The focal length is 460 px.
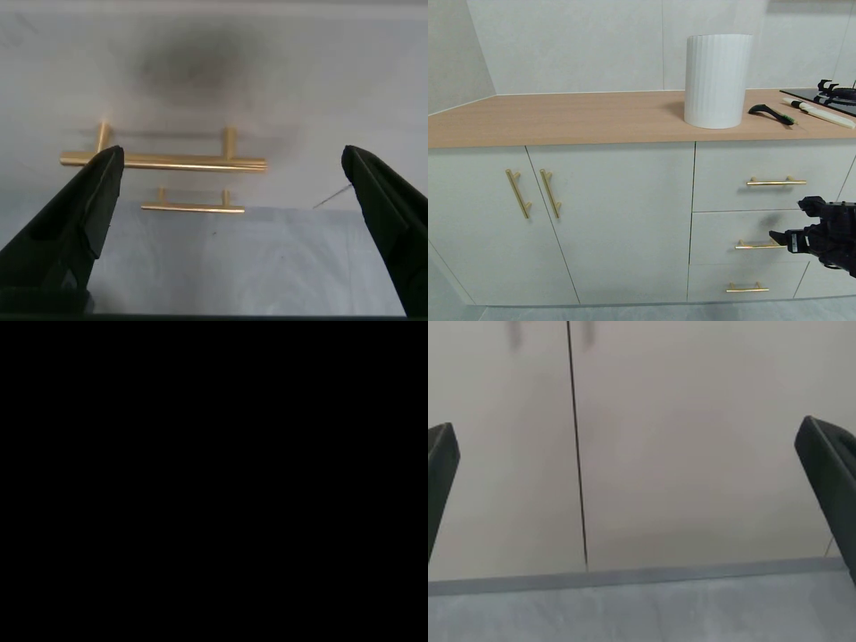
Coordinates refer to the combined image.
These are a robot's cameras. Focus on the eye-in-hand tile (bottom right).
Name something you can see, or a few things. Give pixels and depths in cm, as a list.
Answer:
- double cabinet doors (710, 407): 57.5 cm
- floor (613, 619): 78.5 cm

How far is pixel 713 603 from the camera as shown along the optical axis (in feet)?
2.701

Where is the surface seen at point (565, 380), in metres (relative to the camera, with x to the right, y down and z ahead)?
(-0.089, -0.116, 0.517)

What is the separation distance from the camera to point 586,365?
50.8cm

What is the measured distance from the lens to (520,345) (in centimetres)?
47.9

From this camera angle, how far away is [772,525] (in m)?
0.743

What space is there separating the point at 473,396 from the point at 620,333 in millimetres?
182

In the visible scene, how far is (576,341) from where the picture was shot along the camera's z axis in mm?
487

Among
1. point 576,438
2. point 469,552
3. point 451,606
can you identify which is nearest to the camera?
point 576,438

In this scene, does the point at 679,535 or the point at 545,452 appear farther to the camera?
the point at 679,535

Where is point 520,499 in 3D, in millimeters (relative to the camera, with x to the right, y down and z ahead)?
(-169, 24, 623)

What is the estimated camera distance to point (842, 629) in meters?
0.809

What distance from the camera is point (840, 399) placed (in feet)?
1.972

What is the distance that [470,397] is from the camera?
0.509 meters

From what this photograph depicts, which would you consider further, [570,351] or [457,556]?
[457,556]

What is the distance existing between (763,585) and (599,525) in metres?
0.350

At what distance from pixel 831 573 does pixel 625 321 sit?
63.5cm

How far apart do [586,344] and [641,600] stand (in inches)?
19.07
